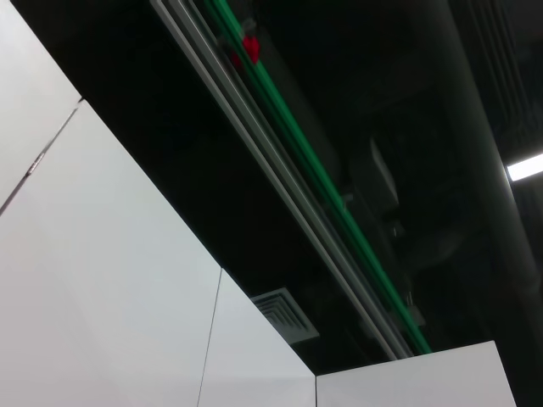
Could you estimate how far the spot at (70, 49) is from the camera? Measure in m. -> 2.04
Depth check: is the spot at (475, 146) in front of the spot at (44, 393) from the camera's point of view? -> No.
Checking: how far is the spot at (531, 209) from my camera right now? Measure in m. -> 2.77
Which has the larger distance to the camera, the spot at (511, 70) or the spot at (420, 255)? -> spot at (420, 255)
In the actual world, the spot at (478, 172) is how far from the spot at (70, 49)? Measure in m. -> 1.95
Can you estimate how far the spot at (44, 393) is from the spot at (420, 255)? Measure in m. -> 2.65
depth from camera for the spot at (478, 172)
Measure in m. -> 2.59
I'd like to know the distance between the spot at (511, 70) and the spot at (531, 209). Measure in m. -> 0.83
